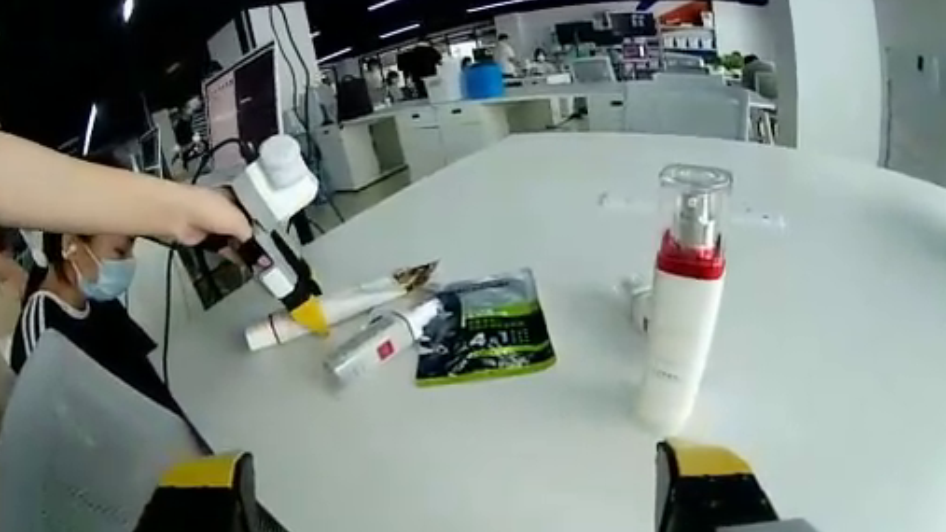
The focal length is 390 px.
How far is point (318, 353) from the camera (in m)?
0.375
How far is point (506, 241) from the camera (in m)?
0.511
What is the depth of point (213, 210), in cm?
29.6
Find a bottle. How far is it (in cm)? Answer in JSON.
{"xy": [695, 191], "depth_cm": 15.7}
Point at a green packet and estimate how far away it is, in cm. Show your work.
Location: (487, 335)
Endpoints: (418, 343), (544, 317)
Apparent size = √((544 − 418)² + (343 − 317)²) = 129 px
Real size ≈ 11.7 cm
Depth = focal length × real size / apparent size = 390 × 11.7 / 129 = 35.4 cm
